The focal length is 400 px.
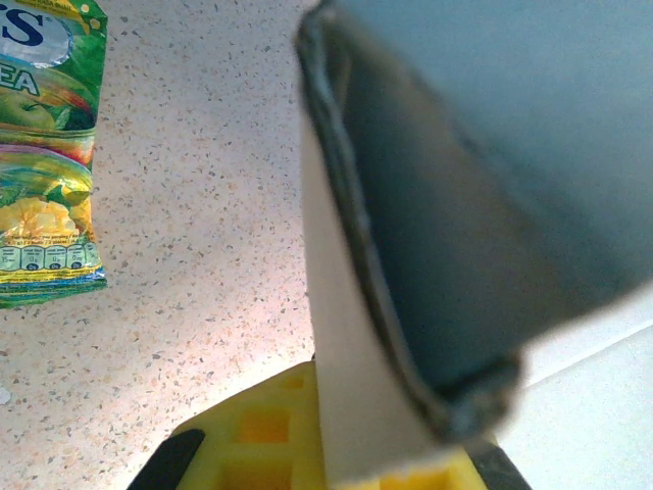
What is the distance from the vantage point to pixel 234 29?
0.974 feet

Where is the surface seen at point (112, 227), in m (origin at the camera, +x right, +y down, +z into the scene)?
(-0.123, -0.010, 0.228)

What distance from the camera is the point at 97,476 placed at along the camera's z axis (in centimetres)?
21.1

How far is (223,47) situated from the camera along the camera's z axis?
289 millimetres

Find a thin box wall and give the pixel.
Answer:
(352, 337)

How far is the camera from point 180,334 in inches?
9.78

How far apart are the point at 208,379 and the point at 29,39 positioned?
0.207 metres

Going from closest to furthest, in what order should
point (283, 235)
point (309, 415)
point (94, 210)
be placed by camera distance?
point (309, 415) → point (94, 210) → point (283, 235)

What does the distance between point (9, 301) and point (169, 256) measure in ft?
0.277

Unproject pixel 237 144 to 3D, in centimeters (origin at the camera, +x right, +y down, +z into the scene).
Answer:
(-6.5, -7.3, 29.0)

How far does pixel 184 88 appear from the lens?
265 mm

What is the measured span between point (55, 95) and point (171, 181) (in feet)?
0.264

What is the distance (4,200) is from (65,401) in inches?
4.25

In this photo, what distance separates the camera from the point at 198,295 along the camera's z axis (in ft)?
0.850

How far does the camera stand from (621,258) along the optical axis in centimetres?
10.2

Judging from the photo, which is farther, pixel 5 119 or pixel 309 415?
pixel 5 119

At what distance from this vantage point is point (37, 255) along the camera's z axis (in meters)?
0.175
